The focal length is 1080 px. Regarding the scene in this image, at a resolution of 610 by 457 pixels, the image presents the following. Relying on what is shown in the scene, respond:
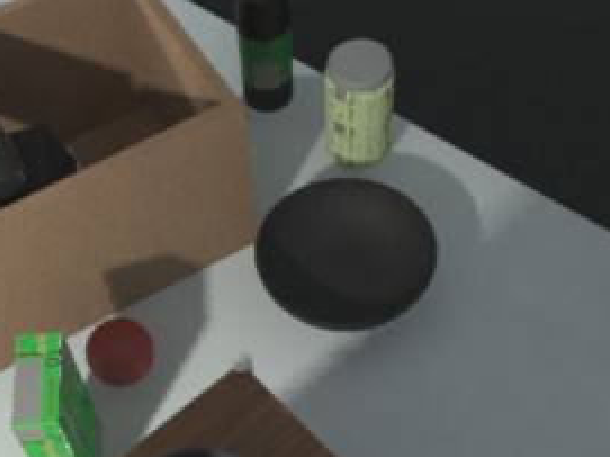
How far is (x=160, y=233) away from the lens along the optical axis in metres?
1.074

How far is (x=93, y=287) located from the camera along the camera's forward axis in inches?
42.38

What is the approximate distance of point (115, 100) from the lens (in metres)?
1.266

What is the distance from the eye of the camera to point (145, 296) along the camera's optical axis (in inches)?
44.83

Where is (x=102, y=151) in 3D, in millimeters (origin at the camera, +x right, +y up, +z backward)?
(-240, 91, -1260)

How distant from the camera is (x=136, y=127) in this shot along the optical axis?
1.280m

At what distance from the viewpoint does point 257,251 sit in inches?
43.79

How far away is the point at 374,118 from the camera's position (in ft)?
3.817

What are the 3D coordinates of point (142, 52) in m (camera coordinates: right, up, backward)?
(-0.182, 0.196, -1.203)

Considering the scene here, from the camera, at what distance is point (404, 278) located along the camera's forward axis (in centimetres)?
113.6
